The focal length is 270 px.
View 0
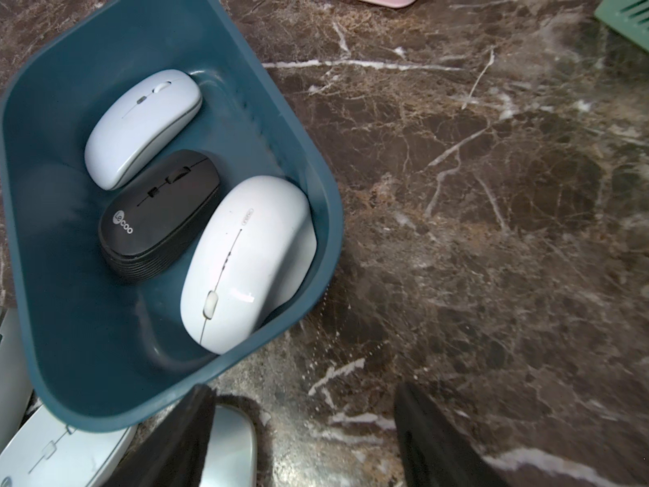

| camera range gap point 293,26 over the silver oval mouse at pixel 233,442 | 10.0 cm |
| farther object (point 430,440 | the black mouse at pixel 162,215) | the black mouse at pixel 162,215 |
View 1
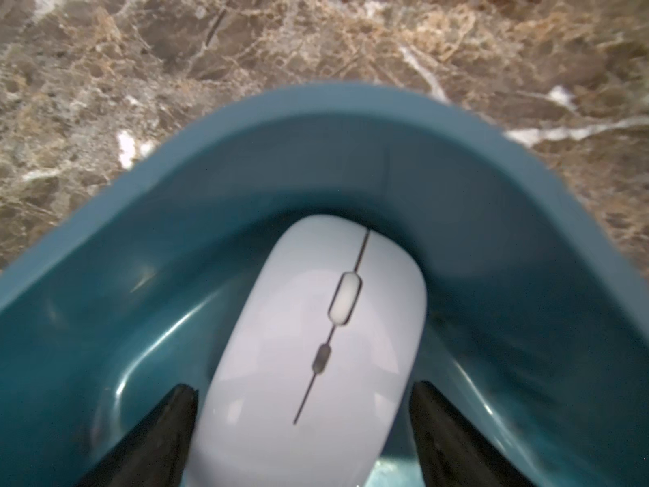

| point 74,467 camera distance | 8.5 cm |
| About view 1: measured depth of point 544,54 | 11.9 cm |
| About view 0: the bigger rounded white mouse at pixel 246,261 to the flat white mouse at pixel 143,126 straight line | 14.0 cm |
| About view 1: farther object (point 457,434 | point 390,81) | point 390,81 |
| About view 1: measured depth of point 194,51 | 11.5 cm |
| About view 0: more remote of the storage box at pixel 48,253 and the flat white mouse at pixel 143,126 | the flat white mouse |
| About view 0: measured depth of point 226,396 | 16.5 cm |
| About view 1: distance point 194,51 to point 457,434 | 15.9 cm |
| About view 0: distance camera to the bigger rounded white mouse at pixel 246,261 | 15.2 cm |
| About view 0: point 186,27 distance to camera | 20.7 cm |
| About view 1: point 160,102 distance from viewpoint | 11.3 cm |
